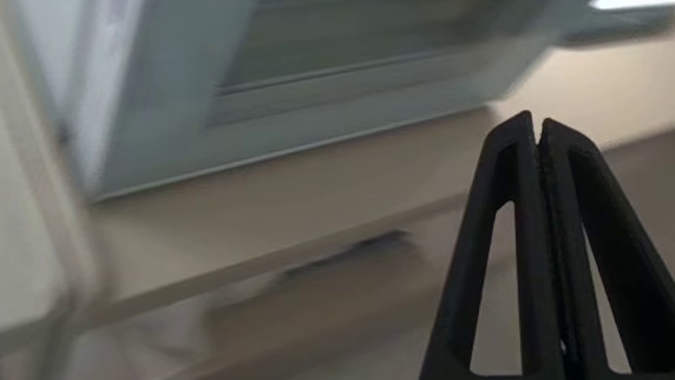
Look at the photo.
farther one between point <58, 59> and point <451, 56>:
point <451, 56>
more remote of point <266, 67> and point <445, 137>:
point <445, 137>
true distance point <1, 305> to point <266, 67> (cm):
23.1
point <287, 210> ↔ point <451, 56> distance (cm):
20.1
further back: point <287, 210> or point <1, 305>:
point <287, 210>
